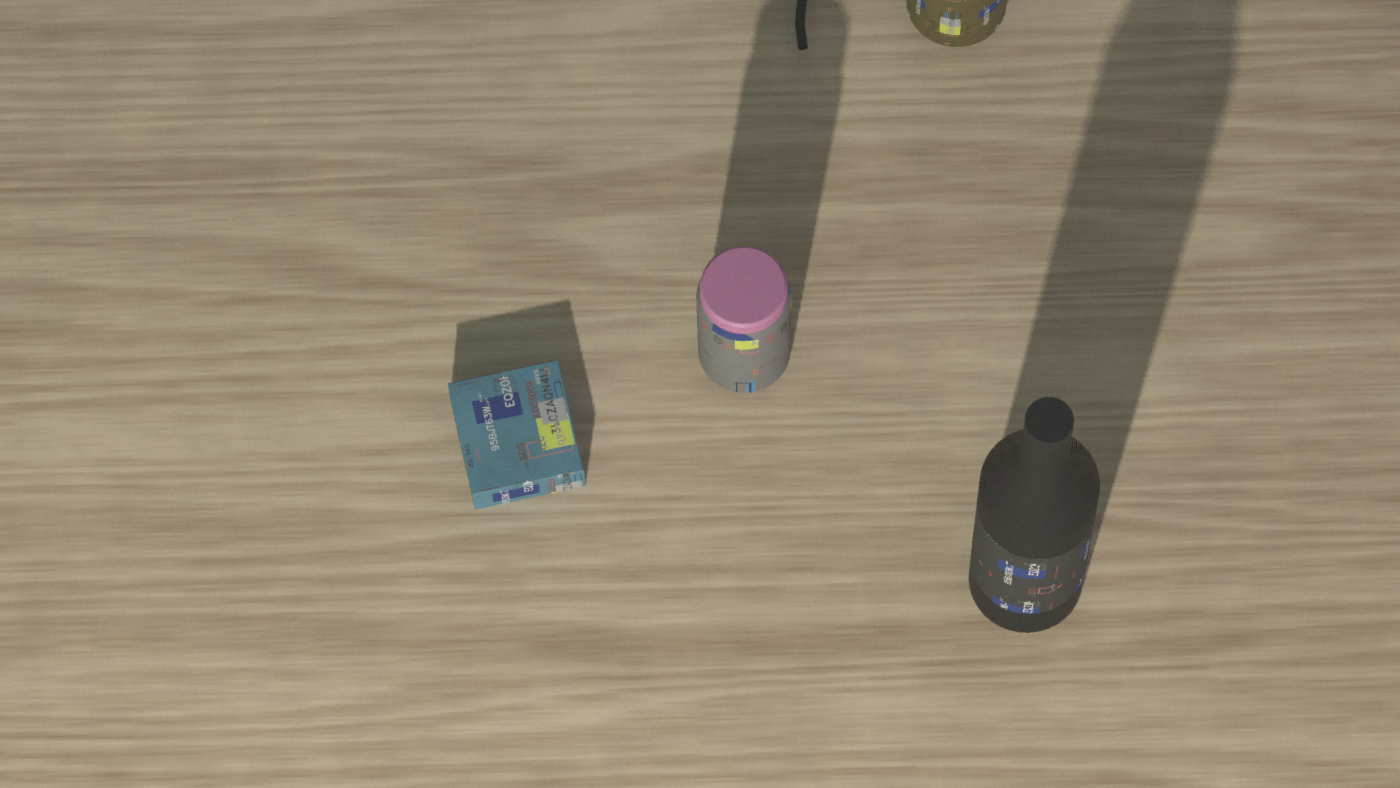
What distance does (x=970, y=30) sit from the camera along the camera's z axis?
3.466m

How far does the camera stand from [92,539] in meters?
3.375

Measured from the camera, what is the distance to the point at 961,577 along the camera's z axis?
3358mm

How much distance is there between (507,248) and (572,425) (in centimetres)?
15.1

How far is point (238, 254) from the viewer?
11.309 feet

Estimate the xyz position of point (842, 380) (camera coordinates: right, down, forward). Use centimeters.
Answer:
(9.6, -0.9, 340.9)

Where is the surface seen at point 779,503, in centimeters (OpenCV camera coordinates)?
(5.3, 7.3, 337.8)

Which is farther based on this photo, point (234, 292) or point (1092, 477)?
point (234, 292)

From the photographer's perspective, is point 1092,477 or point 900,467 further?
point 900,467

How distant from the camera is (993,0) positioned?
343.8 cm

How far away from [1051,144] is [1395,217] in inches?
9.43

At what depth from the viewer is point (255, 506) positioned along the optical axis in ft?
11.096

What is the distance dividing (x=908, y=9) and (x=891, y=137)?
9.2 centimetres

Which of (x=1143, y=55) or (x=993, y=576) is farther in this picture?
(x=1143, y=55)

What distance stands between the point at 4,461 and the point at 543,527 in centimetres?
36.6

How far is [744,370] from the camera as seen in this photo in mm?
3361

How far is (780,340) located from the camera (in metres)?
3.341

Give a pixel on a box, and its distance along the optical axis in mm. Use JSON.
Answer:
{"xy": [516, 434], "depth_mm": 3365}
